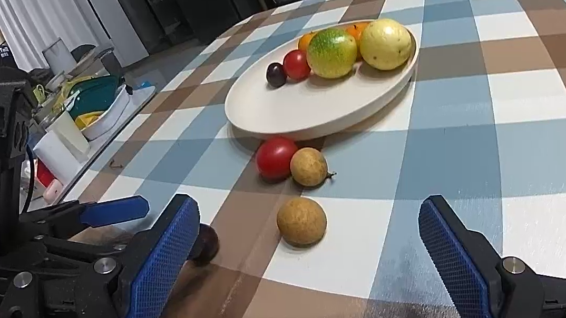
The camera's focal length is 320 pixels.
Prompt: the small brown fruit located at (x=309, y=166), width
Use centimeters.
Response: 2.3 cm

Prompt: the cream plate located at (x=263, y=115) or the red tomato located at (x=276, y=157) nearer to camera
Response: the red tomato

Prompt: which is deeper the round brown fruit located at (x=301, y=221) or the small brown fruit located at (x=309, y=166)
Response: the small brown fruit

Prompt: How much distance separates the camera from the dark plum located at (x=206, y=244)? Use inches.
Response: 6.9 in

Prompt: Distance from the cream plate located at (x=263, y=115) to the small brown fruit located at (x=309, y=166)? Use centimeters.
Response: 11.5 cm

